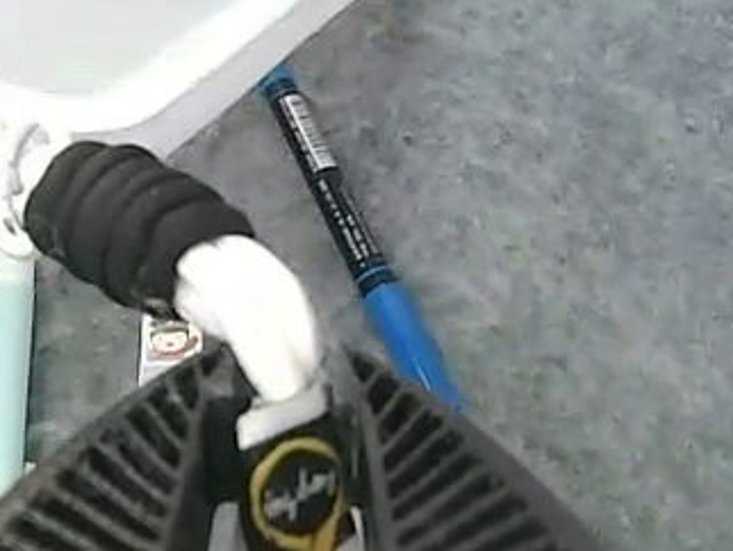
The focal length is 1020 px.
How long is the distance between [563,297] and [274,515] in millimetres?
191

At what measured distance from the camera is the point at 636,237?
12.22 inches

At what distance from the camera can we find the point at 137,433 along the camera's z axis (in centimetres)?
11.0

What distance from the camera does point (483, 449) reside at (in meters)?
0.108

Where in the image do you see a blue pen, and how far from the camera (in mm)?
[349, 228], 291 mm

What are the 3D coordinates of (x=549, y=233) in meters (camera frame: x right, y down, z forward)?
(0.055, -0.013, 0.308)

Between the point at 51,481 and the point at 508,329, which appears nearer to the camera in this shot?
the point at 51,481

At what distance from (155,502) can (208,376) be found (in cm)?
2.2

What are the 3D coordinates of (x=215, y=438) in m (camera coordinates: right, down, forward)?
(-0.017, 0.018, 0.115)

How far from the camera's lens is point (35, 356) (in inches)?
10.75

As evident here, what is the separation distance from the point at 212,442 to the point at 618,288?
0.208m

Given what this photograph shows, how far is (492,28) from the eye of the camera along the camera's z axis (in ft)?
1.131

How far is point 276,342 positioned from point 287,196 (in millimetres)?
186

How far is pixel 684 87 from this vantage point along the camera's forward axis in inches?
13.39

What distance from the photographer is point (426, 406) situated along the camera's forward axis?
11.4cm

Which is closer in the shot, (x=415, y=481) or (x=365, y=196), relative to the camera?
(x=415, y=481)

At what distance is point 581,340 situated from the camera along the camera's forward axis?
292mm

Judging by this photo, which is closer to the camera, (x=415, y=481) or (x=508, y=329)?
(x=415, y=481)
